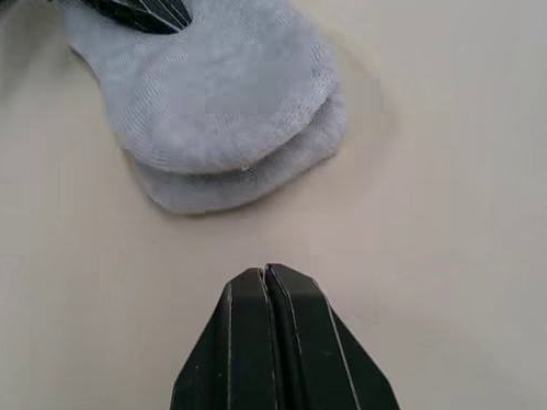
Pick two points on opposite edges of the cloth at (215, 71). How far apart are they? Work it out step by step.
Physical size ≈ 7.2 cm
Edges: (111, 123), (311, 25)
Size in the image = √((311 - 111)² + (123 - 25)²) = 223 px
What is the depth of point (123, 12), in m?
0.16
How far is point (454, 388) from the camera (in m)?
0.10
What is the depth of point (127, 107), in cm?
14.3
